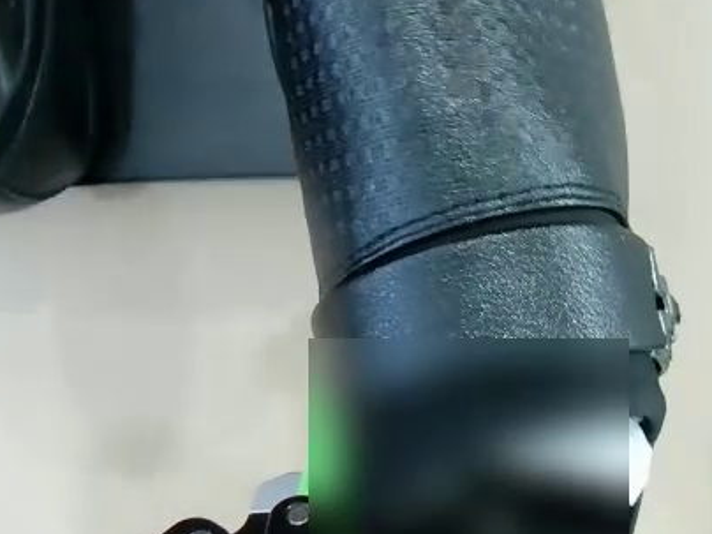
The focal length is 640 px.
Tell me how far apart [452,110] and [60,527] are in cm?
35.8

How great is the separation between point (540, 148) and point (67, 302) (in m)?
0.302

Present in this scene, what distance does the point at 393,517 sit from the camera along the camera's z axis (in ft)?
0.276

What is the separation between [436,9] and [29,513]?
1.231 ft

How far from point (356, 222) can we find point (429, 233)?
0.045 ft

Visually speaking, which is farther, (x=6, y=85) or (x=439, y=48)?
(x=6, y=85)

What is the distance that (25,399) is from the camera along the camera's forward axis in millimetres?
336

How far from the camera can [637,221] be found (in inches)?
12.51

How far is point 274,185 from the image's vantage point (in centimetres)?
32.4

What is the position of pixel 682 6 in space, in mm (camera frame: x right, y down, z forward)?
(186, -148, 310)

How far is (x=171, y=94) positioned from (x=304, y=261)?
11.1cm

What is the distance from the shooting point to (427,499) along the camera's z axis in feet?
0.275

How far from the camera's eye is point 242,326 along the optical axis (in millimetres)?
329

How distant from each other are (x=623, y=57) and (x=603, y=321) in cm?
27.2

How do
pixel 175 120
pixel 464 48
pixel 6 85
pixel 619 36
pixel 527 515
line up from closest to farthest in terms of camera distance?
1. pixel 527 515
2. pixel 464 48
3. pixel 6 85
4. pixel 175 120
5. pixel 619 36

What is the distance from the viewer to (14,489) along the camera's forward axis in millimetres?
339

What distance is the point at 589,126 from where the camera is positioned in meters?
0.107

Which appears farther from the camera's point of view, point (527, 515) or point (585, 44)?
point (585, 44)

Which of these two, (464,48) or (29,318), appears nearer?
(464,48)

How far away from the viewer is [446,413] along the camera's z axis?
0.289ft

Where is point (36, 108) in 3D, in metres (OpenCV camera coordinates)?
(-0.103, -0.051, 0.185)

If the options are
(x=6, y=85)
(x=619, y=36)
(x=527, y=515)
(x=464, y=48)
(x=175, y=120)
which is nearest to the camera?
(x=527, y=515)

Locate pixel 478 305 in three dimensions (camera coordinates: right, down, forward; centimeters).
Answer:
(1.8, 0.6, 9.5)
